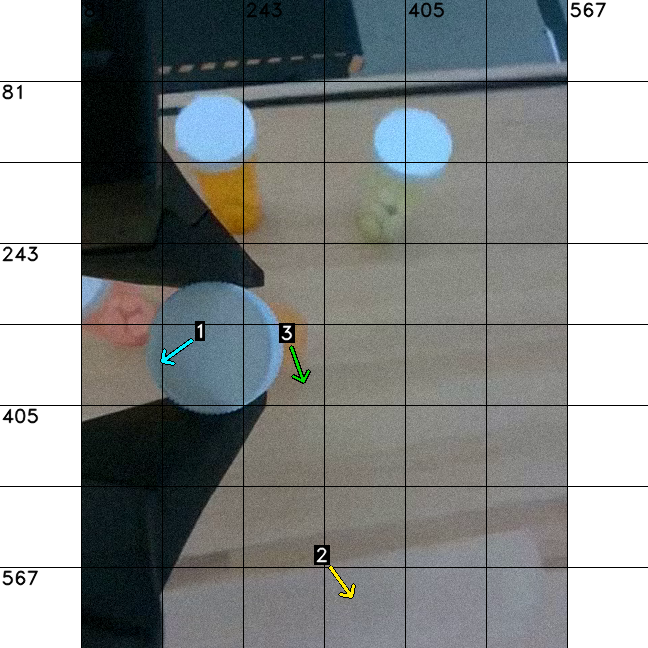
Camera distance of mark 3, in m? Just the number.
0.186
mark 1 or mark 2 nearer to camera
mark 1
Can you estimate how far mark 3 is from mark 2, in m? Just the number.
0.109
